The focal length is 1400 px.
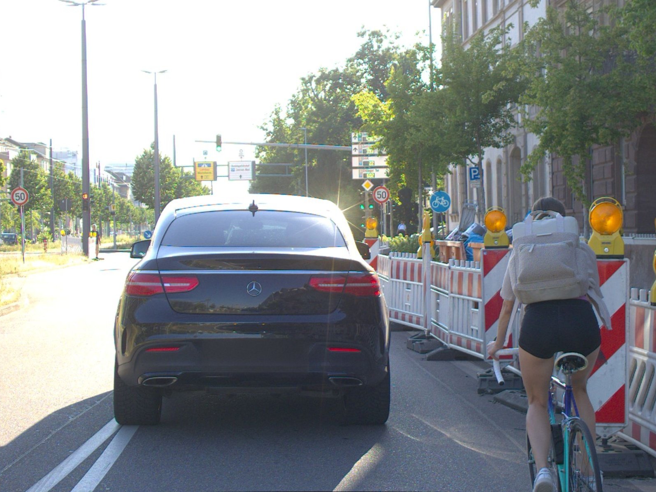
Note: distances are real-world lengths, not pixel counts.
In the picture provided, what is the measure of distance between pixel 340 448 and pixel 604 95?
16347 mm

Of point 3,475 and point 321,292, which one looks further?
point 321,292

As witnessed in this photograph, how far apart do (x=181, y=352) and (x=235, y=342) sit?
0.51m

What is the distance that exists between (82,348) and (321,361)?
8.35 m

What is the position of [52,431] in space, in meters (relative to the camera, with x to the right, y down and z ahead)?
(-2.00, 1.34, 10.20)

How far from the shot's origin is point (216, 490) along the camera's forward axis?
8.04 m

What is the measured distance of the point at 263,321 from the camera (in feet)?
29.4

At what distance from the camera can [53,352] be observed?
54.0 ft

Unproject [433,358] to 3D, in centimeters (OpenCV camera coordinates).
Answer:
(119, 127, 1594)

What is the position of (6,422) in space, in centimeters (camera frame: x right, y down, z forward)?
(-244, 132, 1063)

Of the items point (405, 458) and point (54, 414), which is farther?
point (54, 414)

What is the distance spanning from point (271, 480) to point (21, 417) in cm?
314

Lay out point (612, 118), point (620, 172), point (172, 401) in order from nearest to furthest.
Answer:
1. point (172, 401)
2. point (612, 118)
3. point (620, 172)

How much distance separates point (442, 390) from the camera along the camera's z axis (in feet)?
42.3

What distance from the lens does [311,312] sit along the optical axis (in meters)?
9.33

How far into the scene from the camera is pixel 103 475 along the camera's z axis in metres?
8.47

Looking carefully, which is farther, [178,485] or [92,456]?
[92,456]

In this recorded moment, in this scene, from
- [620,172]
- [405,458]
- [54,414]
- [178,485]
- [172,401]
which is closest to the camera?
[178,485]

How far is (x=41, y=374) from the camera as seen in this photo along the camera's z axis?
14.1 m

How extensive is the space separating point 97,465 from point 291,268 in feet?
5.87

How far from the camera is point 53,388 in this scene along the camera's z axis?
42.4 ft

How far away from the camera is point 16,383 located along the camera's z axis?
13282 mm

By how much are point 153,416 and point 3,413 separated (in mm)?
1947
